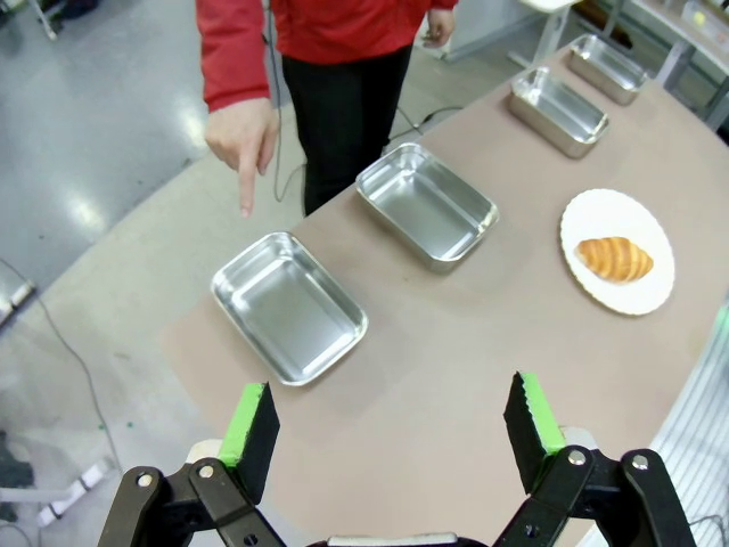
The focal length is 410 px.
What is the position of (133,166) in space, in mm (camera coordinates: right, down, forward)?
(-1173, -573, 1823)

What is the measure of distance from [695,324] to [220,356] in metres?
0.742

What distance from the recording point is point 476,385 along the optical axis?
502mm

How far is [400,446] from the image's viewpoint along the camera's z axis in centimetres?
47.2

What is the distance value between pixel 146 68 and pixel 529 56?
2.404m

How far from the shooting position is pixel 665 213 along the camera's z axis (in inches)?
24.19

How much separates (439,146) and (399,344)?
34.4 cm

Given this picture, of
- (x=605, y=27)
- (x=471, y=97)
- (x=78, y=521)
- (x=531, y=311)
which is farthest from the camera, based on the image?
(x=605, y=27)

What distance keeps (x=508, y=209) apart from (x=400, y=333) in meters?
0.264

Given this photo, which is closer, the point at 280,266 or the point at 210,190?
the point at 280,266

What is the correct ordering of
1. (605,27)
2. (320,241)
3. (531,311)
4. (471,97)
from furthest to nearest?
(605,27), (471,97), (320,241), (531,311)

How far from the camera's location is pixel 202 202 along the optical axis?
172.2 centimetres

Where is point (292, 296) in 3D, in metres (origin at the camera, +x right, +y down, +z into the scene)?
(-0.098, 0.023, 0.552)

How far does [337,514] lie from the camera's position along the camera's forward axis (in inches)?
17.25

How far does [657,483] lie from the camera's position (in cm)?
7.4

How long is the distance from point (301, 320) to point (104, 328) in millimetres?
1382

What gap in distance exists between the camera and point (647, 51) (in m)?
2.277

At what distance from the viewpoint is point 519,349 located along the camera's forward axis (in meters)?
0.521

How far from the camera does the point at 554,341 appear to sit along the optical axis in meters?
0.525

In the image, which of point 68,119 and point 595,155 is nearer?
point 595,155

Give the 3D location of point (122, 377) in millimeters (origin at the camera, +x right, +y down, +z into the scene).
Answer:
(-946, 383, 1394)

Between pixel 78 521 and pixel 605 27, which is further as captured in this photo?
pixel 605 27

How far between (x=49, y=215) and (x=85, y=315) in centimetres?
70.3
